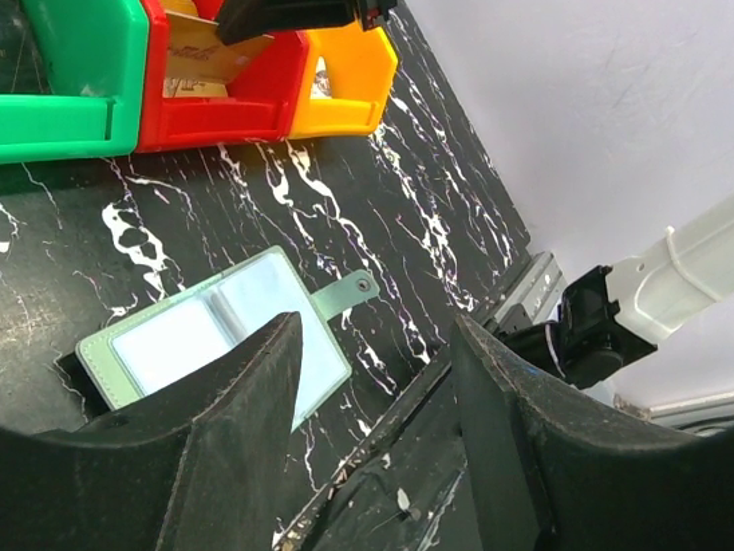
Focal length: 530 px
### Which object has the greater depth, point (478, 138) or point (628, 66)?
point (478, 138)

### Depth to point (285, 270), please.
0.349 meters

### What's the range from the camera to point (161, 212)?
0.306 meters

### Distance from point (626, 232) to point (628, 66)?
0.219 meters

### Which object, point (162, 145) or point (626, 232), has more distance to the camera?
point (626, 232)

